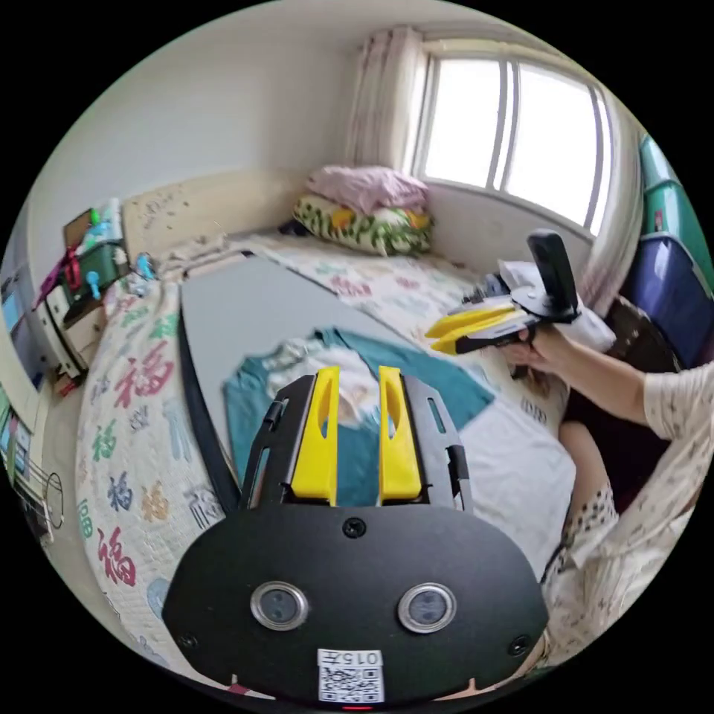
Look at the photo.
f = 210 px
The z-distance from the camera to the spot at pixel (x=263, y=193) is 3.2 m.
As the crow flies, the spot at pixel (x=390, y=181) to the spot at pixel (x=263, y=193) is 2.7 m.
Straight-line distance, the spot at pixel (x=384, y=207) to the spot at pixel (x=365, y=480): 3.3 m.
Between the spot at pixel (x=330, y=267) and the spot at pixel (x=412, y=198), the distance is 1.9 m.
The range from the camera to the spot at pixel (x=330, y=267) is 2.3 m.
